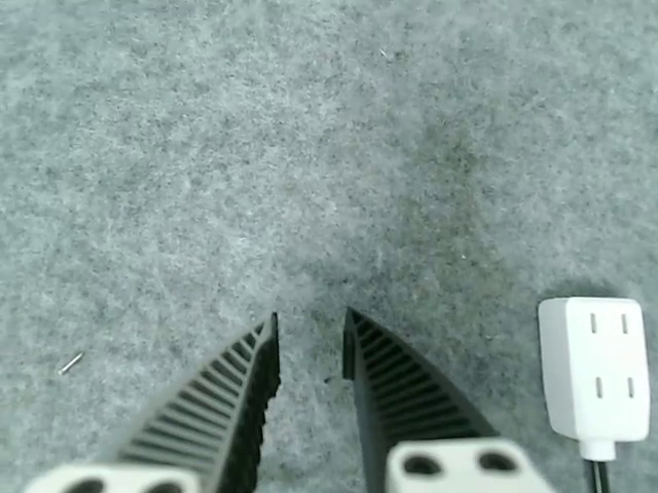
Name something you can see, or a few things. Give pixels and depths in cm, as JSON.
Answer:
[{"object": "white outlet socket", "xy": [595, 364], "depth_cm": 14.0}]

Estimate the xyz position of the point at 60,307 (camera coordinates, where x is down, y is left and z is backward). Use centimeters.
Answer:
(2.0, 7.9, -14.3)

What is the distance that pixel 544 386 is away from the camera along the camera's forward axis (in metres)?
0.154

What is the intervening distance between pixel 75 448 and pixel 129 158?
0.293 ft

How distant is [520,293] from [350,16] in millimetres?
104

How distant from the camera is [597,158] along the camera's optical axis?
0.152 m

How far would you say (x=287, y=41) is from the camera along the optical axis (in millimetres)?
151

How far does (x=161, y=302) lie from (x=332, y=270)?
0.176 feet

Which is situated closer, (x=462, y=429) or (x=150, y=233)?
(x=462, y=429)

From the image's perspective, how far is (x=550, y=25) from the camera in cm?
14.8

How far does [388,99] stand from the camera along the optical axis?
14.8cm

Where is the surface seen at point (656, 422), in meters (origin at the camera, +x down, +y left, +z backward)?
(0.062, -0.116, -0.161)

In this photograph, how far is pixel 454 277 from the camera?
0.491 ft

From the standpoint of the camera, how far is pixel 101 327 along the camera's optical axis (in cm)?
14.3

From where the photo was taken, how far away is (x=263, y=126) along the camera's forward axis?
0.496ft

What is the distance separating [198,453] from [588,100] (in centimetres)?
15.2
